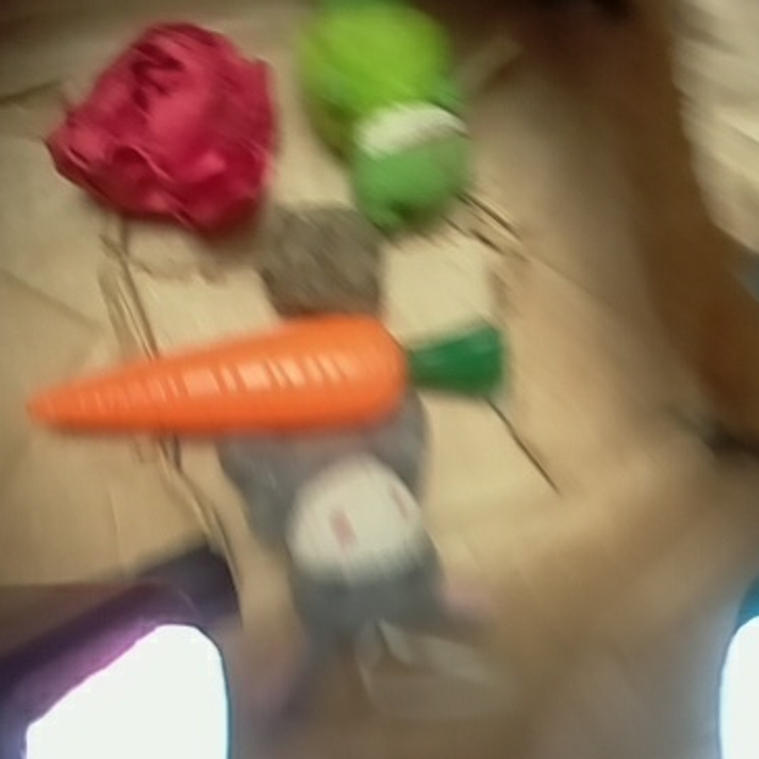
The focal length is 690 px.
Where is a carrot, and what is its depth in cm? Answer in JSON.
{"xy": [330, 372], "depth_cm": 18.4}
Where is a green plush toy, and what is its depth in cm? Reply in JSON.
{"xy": [376, 57], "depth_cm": 19.1}
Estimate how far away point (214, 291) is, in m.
0.20
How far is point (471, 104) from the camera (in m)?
0.22
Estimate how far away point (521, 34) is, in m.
0.22
